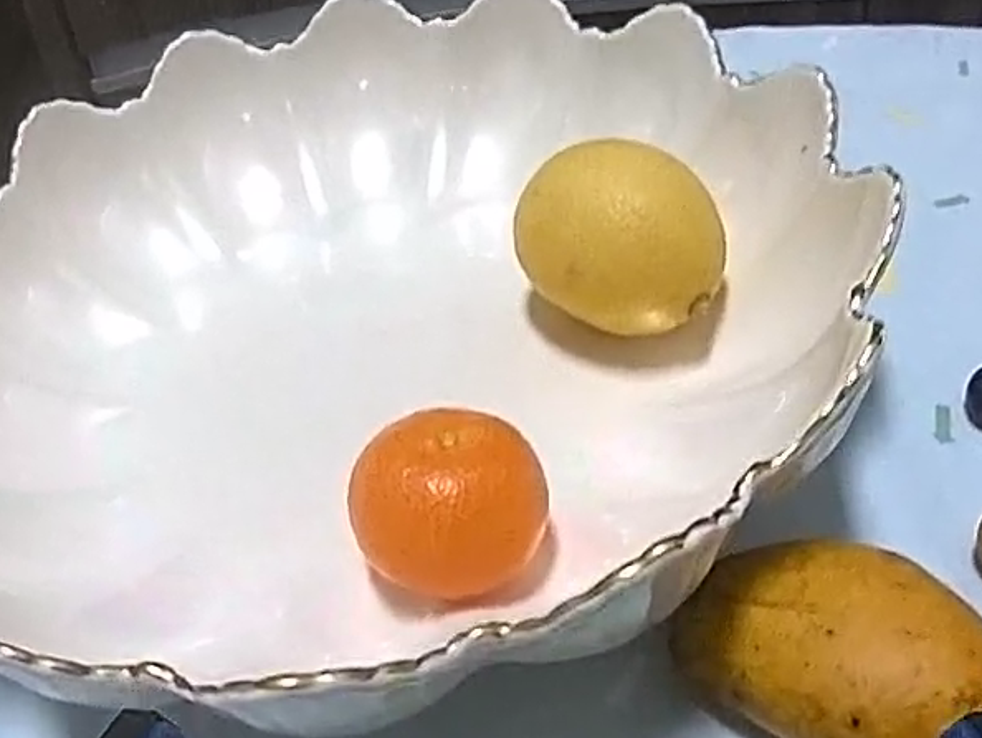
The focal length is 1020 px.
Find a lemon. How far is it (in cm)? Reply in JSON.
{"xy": [620, 234], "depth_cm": 26.4}
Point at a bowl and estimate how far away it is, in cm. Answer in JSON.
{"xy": [113, 379], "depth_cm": 29.7}
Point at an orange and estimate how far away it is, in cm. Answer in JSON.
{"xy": [447, 503], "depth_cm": 21.4}
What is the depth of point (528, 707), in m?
0.223
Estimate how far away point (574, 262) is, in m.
0.269
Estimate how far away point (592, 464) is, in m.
0.265
